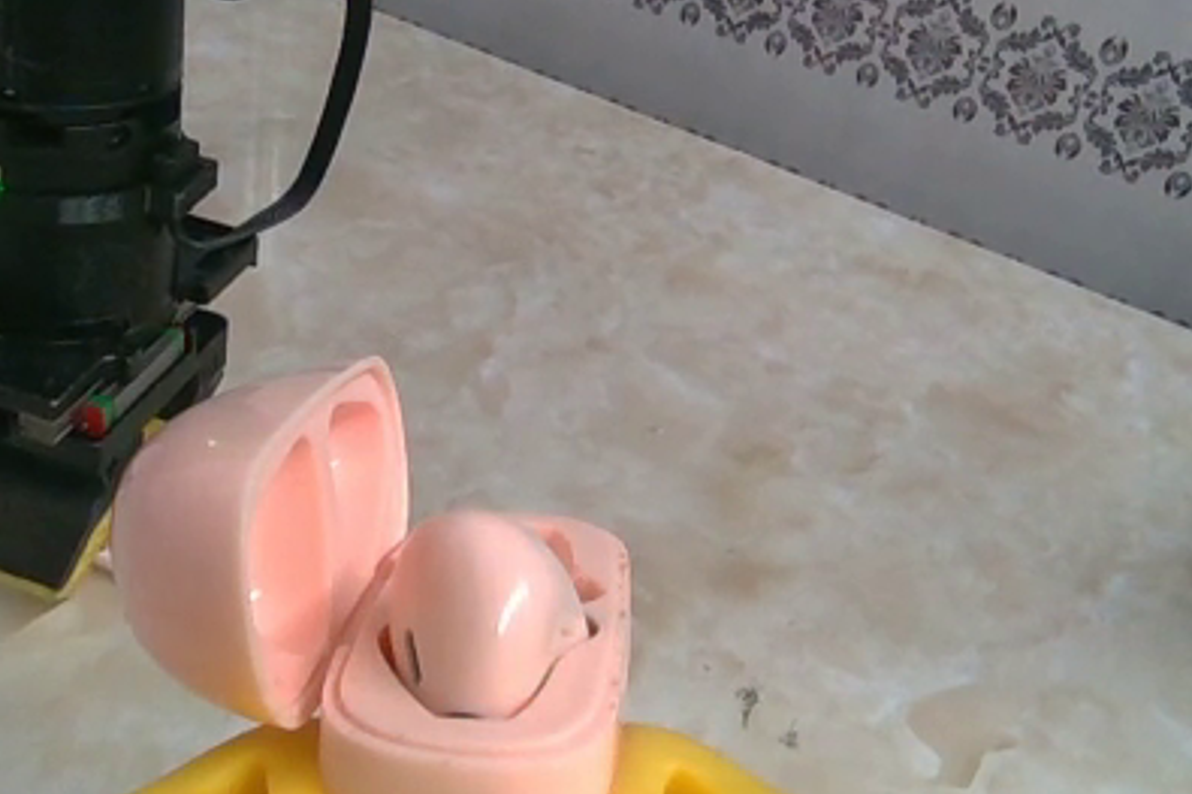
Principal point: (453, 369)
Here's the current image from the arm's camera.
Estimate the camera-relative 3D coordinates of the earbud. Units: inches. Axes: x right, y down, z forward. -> (0.1, 0.6, 3.1)
